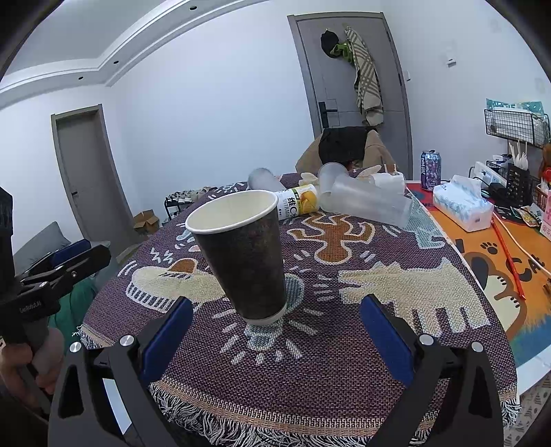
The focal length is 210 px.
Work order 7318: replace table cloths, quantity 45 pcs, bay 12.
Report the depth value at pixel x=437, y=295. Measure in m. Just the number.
0.193

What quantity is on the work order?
The quantity is 45 pcs.

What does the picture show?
A black gripper faces a table with a patterned cloth, where a large dark tapered cup stands in front of several other containers, in a room with grey doors.

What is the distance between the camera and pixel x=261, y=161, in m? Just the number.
1.896

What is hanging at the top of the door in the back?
A dark cap and some clothing are hanging there.

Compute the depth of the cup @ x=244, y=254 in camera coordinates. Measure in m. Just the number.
0.170

